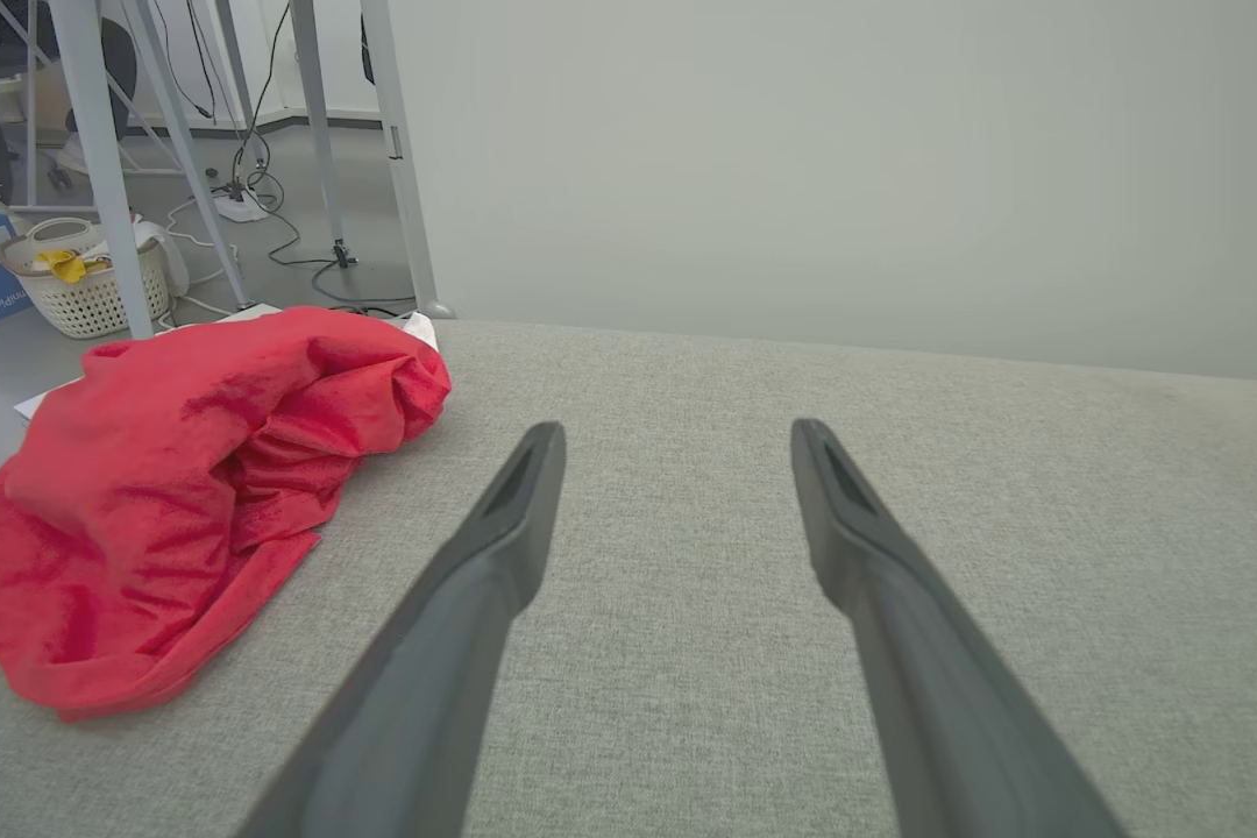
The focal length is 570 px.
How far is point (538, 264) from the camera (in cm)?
63.8
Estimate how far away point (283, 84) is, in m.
2.26
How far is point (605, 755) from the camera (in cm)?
18.4
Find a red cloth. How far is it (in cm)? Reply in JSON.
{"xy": [157, 498], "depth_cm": 19.0}
